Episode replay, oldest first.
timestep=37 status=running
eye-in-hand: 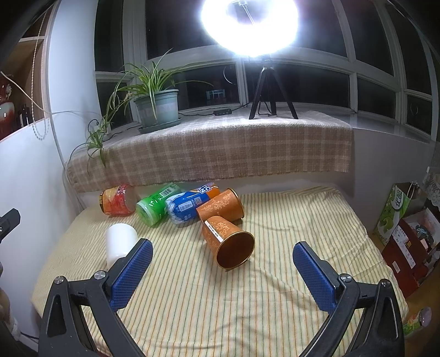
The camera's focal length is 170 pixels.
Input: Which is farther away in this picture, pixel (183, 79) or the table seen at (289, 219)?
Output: pixel (183, 79)
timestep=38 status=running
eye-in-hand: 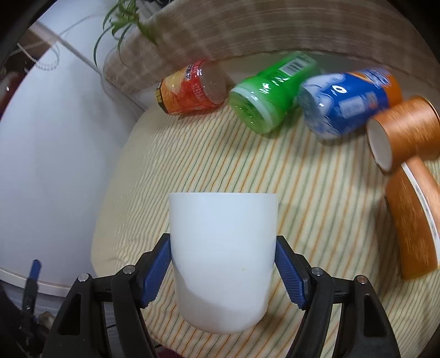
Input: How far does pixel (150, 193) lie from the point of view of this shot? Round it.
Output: 26cm
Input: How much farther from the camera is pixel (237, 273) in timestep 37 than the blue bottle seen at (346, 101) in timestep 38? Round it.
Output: 16cm
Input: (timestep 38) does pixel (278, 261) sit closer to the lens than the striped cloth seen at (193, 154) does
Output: yep
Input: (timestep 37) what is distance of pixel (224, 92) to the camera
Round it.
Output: 103cm
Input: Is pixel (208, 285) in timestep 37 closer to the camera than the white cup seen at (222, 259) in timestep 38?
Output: nope
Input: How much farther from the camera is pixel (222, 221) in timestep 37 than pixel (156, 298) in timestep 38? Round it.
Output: 11cm
